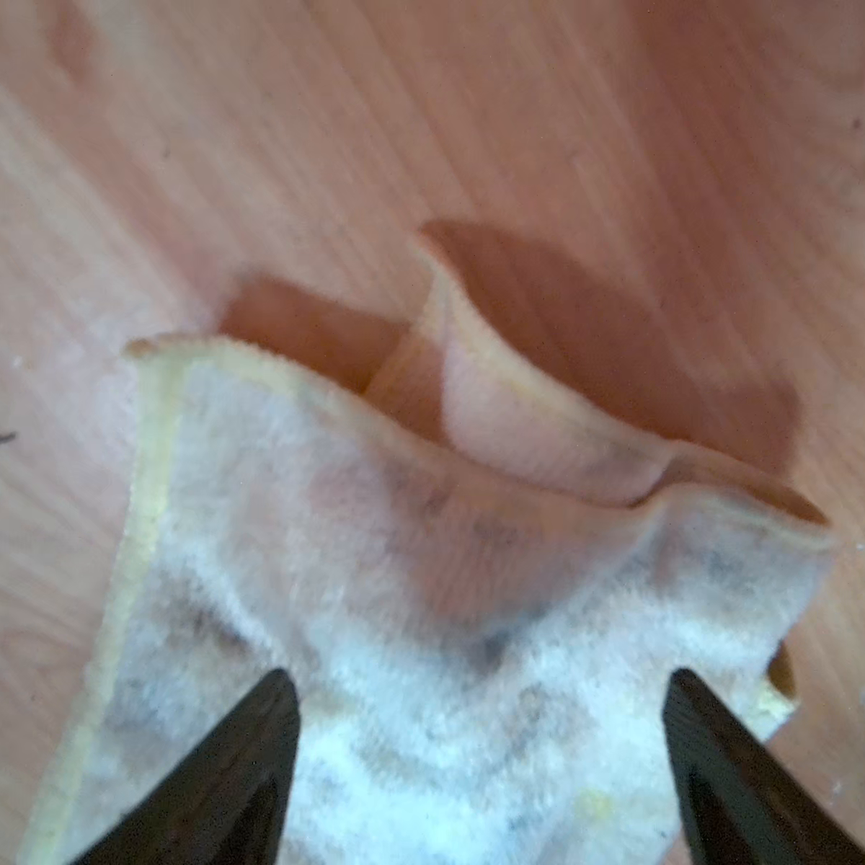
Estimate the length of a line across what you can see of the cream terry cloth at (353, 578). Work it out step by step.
Actual span: about 16.6 cm
Edges: (126, 529), (774, 671)
Span in the image = sqrt((774 - 126)^2 + (671 - 529)^2) = 663 px
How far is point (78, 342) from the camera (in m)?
0.091
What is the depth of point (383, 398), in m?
0.101
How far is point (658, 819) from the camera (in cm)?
14.5
